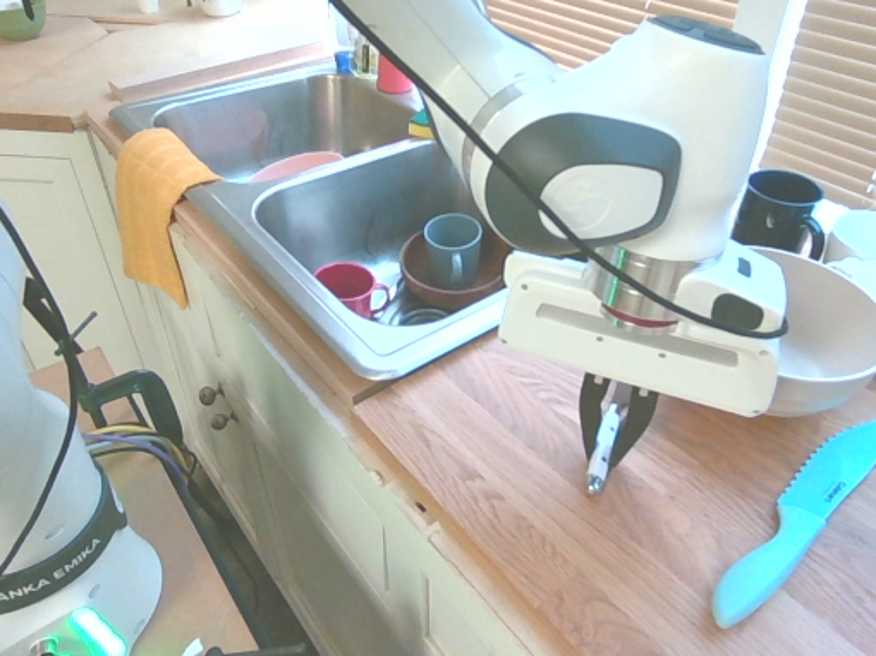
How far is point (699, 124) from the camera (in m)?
0.367
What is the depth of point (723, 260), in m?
0.430
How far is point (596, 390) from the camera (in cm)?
52.4
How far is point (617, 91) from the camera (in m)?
0.359
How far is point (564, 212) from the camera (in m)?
0.364
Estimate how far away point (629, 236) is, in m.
0.381
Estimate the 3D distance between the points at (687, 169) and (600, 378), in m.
0.195
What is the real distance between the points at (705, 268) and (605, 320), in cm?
8.7
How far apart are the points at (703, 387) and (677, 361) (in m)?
0.026
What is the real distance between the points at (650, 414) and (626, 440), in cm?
3.5
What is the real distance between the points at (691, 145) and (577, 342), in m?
0.179
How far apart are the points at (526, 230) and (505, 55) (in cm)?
12.9
